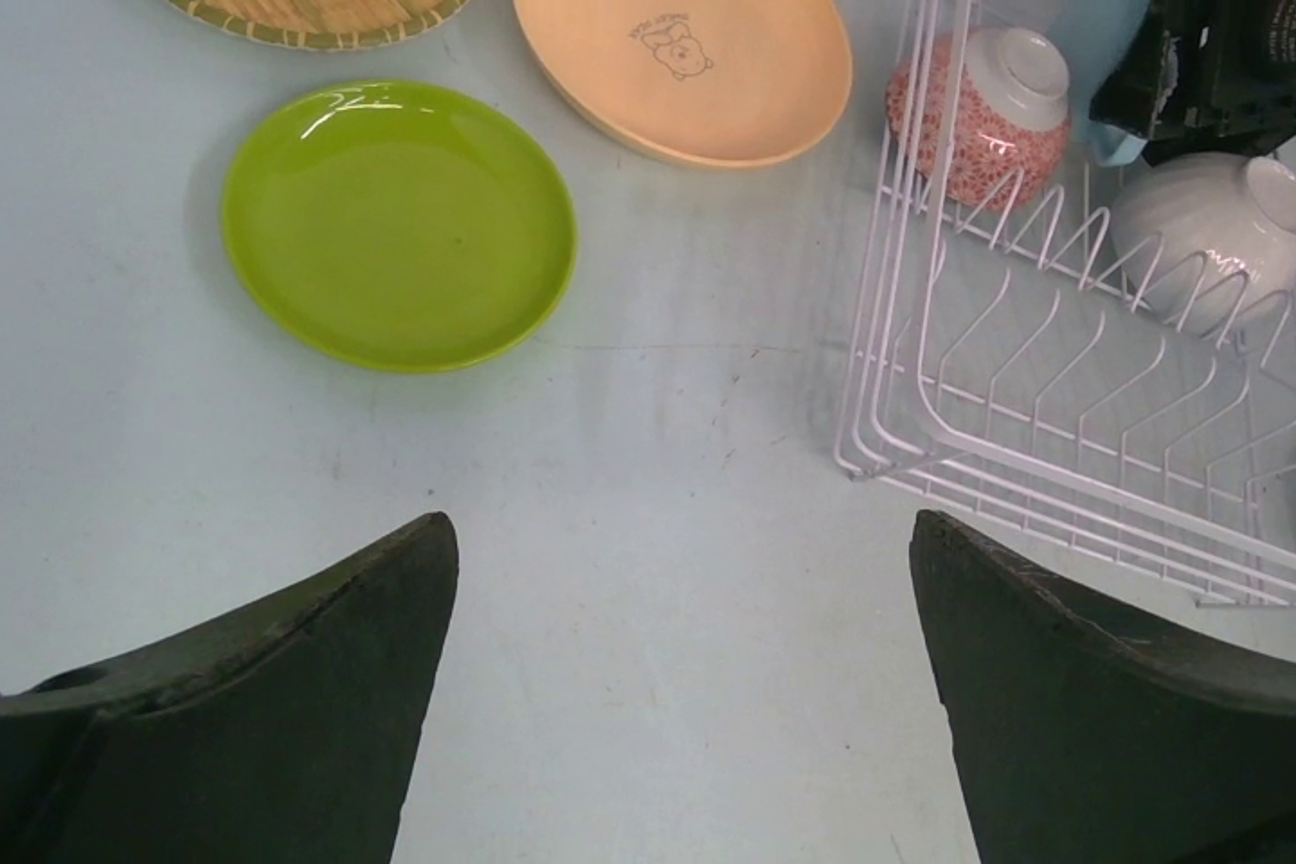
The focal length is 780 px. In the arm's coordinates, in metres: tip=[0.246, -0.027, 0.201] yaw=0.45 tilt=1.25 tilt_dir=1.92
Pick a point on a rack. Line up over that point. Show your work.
Rack: at (1129, 436)
Spot straight below the gripper: (547, 630)
Error right in the image ≈ 0.345 m
Error up in the image ≈ 0.124 m
Image right, in the arm's axes = (cos(yaw), sin(yaw)) = (cos(0.45), sin(0.45)) = (0.900, 0.435)
Image up, in the arm's axes = (-sin(yaw), cos(yaw)) = (-0.435, 0.900)
Move = error right * image right + error up * image up = 0.345 * (0.900, 0.435) + 0.124 * (-0.435, 0.900) = (0.257, 0.262) m
Goal = tip + move = (0.246, -0.027) + (0.257, 0.262) = (0.503, 0.235) m
Length of the move = sqrt(0.257^2 + 0.262^2) = 0.367 m
Lined up to begin with (within 0.02 m)? 0.367 >= 0.02, so no
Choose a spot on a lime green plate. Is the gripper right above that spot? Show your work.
Lime green plate: at (398, 224)
Spot straight below the gripper: (547, 630)
Error right in the image ≈ -0.081 m
Error up in the image ≈ 0.179 m
Image right, in the arm's axes = (cos(yaw), sin(yaw)) = (cos(0.45), sin(0.45)) = (0.900, 0.435)
Image up, in the arm's axes = (-sin(yaw), cos(yaw)) = (-0.435, 0.900)
Move = error right * image right + error up * image up = -0.081 * (0.900, 0.435) + 0.179 * (-0.435, 0.900) = (-0.151, 0.126) m
Goal = tip + move = (0.246, -0.027) + (-0.151, 0.126) = (0.095, 0.099) m
Length of the move = sqrt((-0.151)^2 + 0.126^2) = 0.197 m
Lined up (within 0.02 m)? 0.197 >= 0.02, so no
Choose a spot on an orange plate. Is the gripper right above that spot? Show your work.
Orange plate: at (711, 80)
Spot straight below the gripper: (547, 630)
Error right in the image ≈ 0.074 m
Error up in the image ≈ 0.313 m
Image right, in the arm's axes = (cos(yaw), sin(yaw)) = (cos(0.45), sin(0.45)) = (0.900, 0.435)
Image up, in the arm's axes = (-sin(yaw), cos(yaw)) = (-0.435, 0.900)
Move = error right * image right + error up * image up = 0.074 * (0.900, 0.435) + 0.313 * (-0.435, 0.900) = (-0.070, 0.314) m
Goal = tip + move = (0.246, -0.027) + (-0.070, 0.314) = (0.176, 0.287) m
Length of the move = sqrt((-0.070)^2 + 0.314^2) = 0.322 m
Lined up (within 0.02 m)? 0.322 >= 0.02, so no
